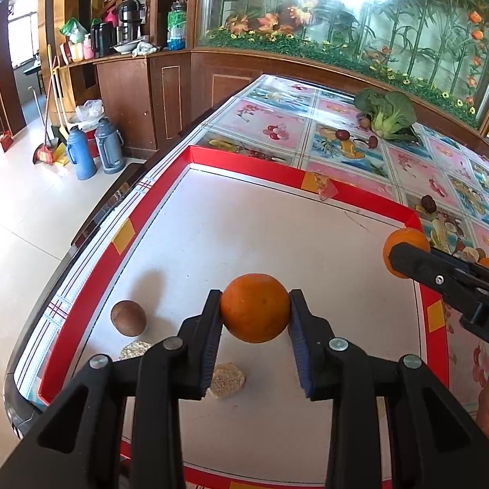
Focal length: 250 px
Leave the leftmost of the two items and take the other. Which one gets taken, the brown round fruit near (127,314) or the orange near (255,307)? The orange
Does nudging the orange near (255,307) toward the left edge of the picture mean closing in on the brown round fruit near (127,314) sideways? Yes
